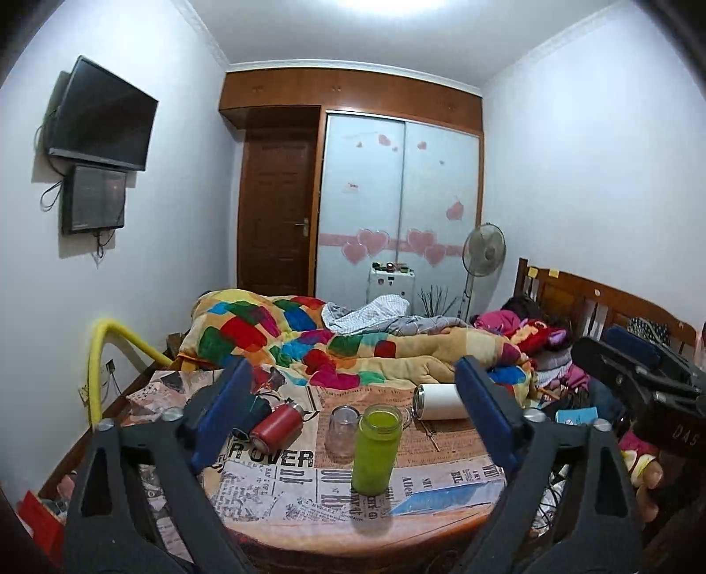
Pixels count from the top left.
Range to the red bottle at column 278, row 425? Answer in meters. 0.453 meters.
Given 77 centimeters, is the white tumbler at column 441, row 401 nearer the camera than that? Yep.
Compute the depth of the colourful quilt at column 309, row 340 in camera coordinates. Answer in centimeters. 106.9 centimeters.
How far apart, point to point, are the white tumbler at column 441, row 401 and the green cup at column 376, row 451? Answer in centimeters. 25.3 centimeters.
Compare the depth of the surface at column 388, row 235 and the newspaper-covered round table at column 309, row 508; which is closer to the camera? The newspaper-covered round table at column 309, row 508.
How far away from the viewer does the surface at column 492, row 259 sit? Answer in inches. 75.3 inches.
